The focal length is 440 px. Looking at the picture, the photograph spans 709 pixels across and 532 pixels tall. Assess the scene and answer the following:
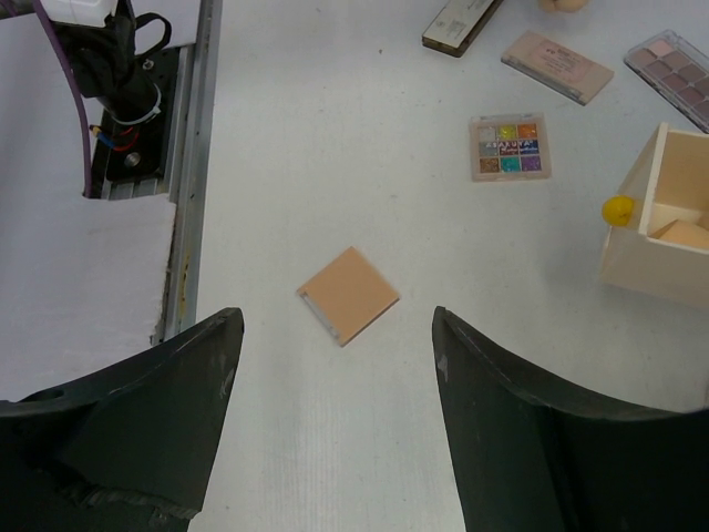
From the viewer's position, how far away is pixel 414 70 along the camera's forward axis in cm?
48.7

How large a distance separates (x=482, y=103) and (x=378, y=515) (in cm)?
40.2

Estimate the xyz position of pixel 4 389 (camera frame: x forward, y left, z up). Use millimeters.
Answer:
(426, 347, -116)

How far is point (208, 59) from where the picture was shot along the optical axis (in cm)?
56.4

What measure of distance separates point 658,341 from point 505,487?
1.105ft

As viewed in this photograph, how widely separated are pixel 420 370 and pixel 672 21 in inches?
17.78

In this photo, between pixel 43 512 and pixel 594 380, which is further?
pixel 594 380

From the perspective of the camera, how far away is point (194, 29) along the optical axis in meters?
0.58

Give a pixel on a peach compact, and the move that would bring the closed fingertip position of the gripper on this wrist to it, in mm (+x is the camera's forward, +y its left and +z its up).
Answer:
[347,295], offset (244, 1, -4)

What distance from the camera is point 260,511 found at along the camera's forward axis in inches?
13.59

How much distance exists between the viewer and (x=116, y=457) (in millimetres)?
73

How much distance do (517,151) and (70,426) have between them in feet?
1.43

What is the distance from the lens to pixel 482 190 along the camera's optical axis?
418 millimetres

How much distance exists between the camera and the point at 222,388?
0.423 feet

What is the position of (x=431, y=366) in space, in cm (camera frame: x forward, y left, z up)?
(36.5, -6.4, -7.9)

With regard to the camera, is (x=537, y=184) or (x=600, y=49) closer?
(x=537, y=184)

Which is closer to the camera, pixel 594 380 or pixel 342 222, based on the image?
pixel 594 380

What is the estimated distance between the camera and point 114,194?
500 mm
